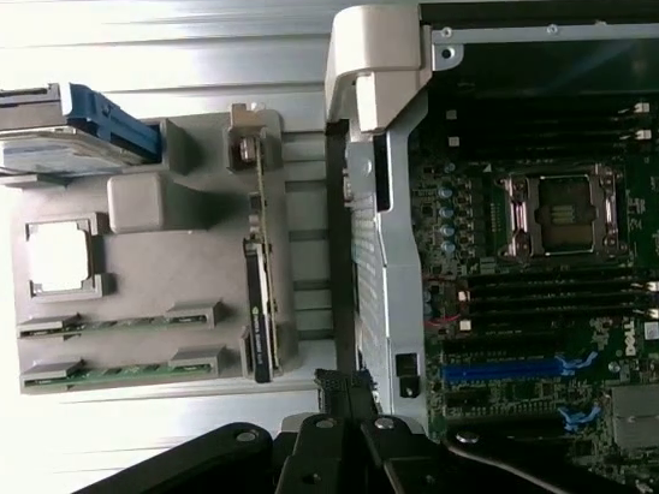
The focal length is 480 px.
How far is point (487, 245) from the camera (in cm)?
36.3
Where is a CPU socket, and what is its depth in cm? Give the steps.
Location: (560, 214)
Endpoints: (508, 215), (616, 209)
Size in the image = √((616 − 508)² + (215 − 209)²) = 108 px
Actual size ≈ 8.6 cm
Depth = focal length × actual size / size in the image = 480 × 8.6 / 108 = 38.2 cm
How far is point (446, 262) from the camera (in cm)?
36.3
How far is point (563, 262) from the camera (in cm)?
36.3
